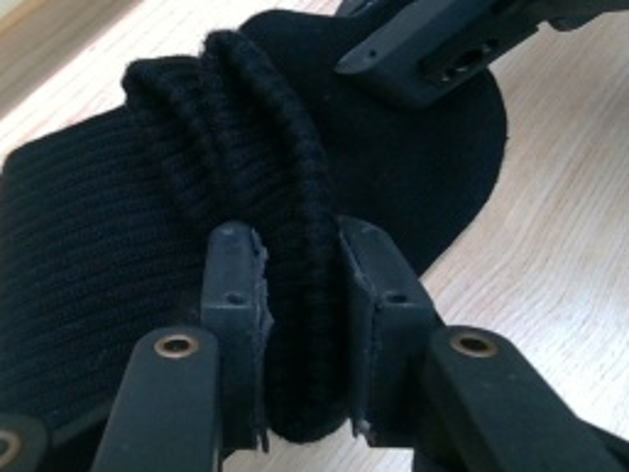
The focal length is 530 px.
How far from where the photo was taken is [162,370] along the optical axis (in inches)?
2.49

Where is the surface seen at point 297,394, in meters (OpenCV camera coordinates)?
(-0.003, 0.028, 0.093)

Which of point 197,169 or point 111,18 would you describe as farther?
point 111,18

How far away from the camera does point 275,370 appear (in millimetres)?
91

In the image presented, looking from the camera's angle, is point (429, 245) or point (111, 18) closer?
point (429, 245)

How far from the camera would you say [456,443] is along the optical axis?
0.064 meters

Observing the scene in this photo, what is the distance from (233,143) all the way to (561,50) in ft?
0.469

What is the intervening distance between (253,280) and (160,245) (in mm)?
25

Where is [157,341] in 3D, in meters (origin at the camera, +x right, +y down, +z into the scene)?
(-0.021, 0.014, 0.068)

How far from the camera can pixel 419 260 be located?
0.440 feet

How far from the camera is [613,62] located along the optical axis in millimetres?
195

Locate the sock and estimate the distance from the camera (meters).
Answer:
(126, 221), 0.096 meters

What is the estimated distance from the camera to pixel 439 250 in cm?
13.9

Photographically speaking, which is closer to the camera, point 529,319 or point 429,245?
point 429,245

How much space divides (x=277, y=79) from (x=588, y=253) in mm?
117

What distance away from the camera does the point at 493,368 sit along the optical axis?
0.068m

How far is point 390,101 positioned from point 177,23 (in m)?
0.083

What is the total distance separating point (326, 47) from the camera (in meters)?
0.116
